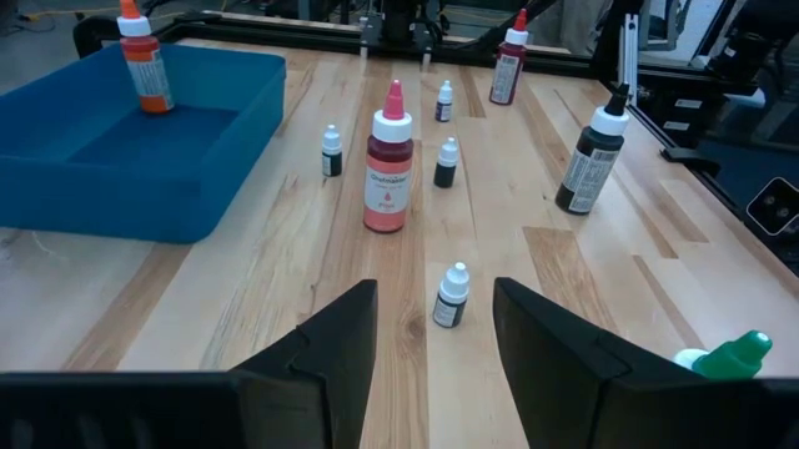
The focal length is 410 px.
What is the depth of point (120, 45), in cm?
43.0
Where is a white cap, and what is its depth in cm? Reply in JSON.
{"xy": [453, 291], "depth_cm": 25.1}
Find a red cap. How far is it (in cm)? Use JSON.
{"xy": [395, 107], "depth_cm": 28.2}
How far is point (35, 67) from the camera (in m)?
2.60
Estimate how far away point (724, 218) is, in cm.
40.6
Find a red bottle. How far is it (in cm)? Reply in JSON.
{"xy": [390, 154], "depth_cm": 29.2}
